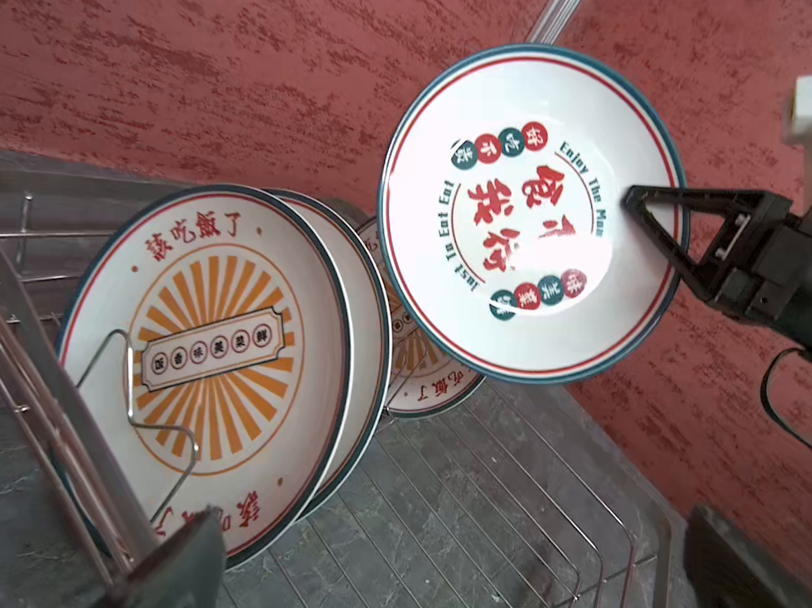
Input: Do the gripper's fingertips sit within 100 mm of the round white red-lettered plate located at (535, 282), measured in a straight line?
Output: no
Input: On which side of the gripper's jaws does the lettered plate located at (434, 383) appear in the photo, left or right?
Output: left
Input: To back off from the dish rack located at (480, 561), should the gripper slide right or left?
Output: left
Input: The lettered plate located at (434, 383) stays where it is. Does the dish rack located at (480, 561) need to move up or down in the image to get there?
Output: up
